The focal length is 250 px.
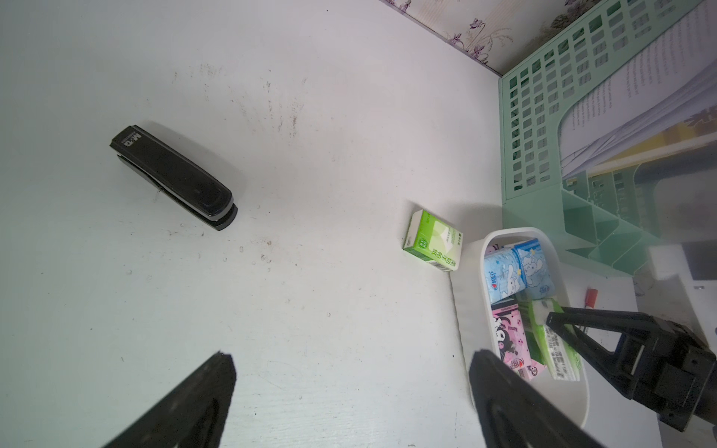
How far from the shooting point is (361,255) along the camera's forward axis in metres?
0.309

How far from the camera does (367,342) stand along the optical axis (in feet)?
0.955

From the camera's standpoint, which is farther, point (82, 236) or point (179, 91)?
point (179, 91)

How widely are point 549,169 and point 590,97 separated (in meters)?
0.102

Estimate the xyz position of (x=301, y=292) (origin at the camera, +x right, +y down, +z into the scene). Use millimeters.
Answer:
(-56, 73, 271)

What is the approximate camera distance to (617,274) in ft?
1.656

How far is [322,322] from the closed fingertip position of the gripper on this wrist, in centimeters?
19.0

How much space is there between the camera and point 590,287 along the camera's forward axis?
505 millimetres

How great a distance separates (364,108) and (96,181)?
0.300 metres

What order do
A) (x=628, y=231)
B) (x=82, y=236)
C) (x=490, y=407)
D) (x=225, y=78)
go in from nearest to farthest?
1. (x=490, y=407)
2. (x=82, y=236)
3. (x=225, y=78)
4. (x=628, y=231)

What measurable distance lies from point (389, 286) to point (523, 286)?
18.2 centimetres

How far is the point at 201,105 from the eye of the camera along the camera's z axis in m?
0.268

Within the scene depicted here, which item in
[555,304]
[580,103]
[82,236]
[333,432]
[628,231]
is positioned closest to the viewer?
[82,236]

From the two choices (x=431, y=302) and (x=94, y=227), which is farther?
(x=431, y=302)

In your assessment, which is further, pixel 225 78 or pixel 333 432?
pixel 225 78

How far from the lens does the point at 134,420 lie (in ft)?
0.659

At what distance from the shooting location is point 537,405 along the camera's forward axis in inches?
2.62

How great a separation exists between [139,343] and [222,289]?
7.1 cm

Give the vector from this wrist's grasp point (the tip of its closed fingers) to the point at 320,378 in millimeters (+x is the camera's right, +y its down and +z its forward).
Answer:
(-35, 104, 167)

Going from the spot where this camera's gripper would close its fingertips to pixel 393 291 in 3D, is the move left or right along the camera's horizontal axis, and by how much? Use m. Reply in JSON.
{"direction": "right", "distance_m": 0.050}

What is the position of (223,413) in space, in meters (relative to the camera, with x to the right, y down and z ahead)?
(-0.046, 0.064, 0.089)

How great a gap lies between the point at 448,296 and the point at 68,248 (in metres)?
0.403

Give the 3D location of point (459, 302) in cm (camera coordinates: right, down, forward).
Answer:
(14.4, 10.4, 34.1)

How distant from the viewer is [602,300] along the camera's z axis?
514 millimetres

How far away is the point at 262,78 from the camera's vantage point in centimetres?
30.2

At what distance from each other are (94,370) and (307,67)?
0.358 meters

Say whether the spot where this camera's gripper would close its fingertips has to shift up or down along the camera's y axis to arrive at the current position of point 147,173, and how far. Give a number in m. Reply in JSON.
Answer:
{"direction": "up", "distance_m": 0.087}
